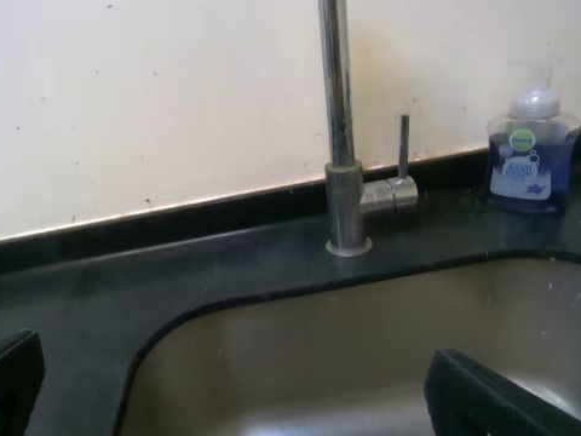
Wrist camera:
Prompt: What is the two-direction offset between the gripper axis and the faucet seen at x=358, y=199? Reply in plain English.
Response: It's 12.0 centimeters to the right and 9.5 centimeters down in the gripper's frame.

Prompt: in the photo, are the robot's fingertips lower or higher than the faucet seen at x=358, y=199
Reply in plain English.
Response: In the photo, the robot's fingertips appear lower than the faucet seen at x=358, y=199.

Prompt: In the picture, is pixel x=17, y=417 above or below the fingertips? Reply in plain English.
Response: In the picture, pixel x=17, y=417 is below the fingertips.

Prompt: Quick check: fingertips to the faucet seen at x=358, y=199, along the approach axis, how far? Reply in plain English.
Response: It's 29.1 centimeters.

